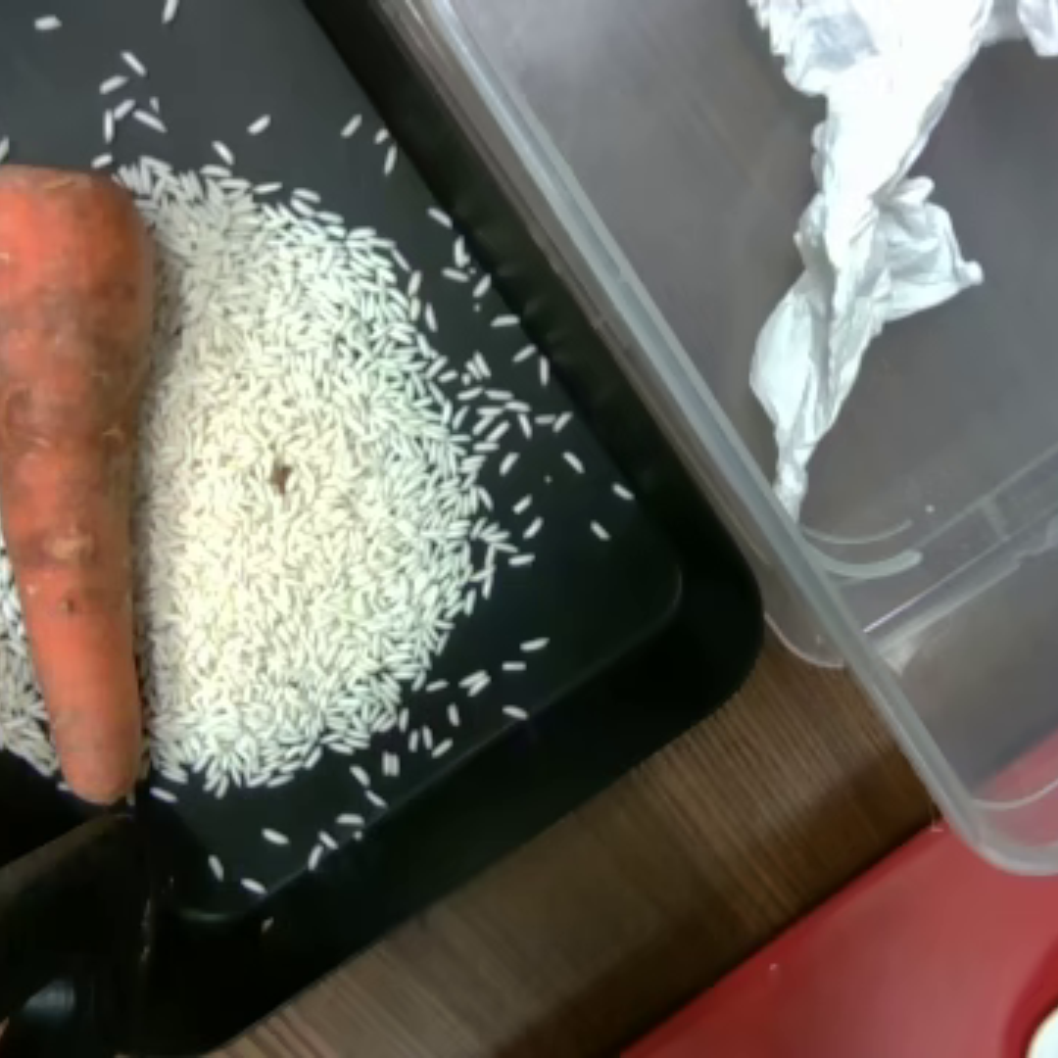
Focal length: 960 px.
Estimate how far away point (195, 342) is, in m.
0.222
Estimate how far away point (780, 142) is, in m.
0.238
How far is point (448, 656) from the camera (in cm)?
25.1
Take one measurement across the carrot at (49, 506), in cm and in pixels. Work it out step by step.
Actual size ≈ 12.4 cm
Endpoints: (49, 171), (49, 727)
Apparent size = 727 − 171 = 556 px
